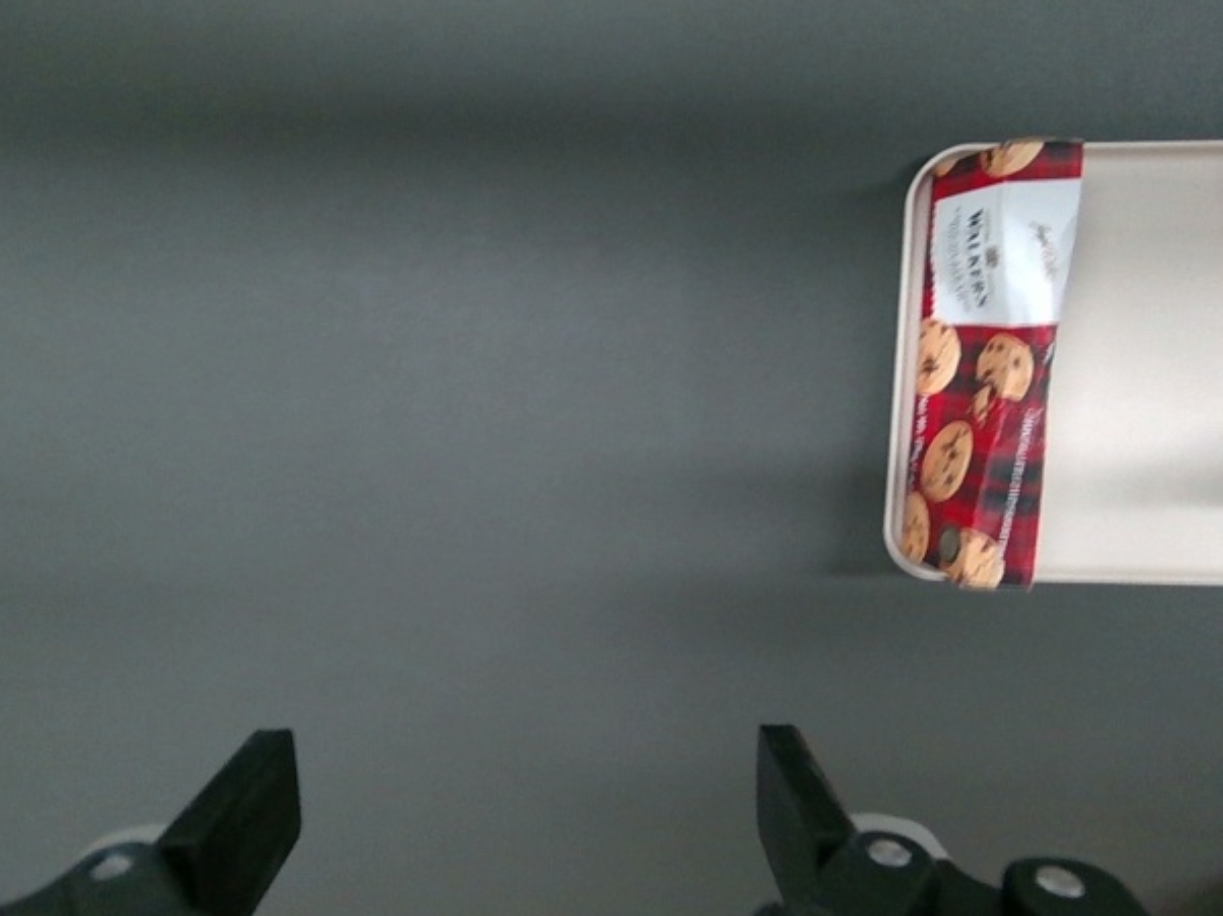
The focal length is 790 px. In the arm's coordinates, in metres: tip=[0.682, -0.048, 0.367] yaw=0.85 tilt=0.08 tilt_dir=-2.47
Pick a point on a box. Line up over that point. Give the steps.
Box: at (984, 366)
Going straight down, the gripper lands at: (600, 476)
Offset right in the picture: about 0.217 m
Offset up in the picture: about 0.070 m
Picture right, in the arm's axes = (cos(yaw), sin(yaw)) = (cos(0.85), sin(0.85)) = (0.660, 0.751)
Picture up, in the arm's axes = (-sin(yaw), cos(yaw)) = (-0.751, 0.660)
Move = offset right * picture right + offset up * picture up = 0.217 * (0.660, 0.751) + 0.070 * (-0.751, 0.660) = (0.091, 0.209) m
New position = tip + move = (0.682, -0.048) + (0.091, 0.209) = (0.773, 0.161) m
Distance to move = sqrt(0.091^2 + 0.209^2) = 0.228 m
Lined up already (within 0.02 m)? 0.228 >= 0.02, so no
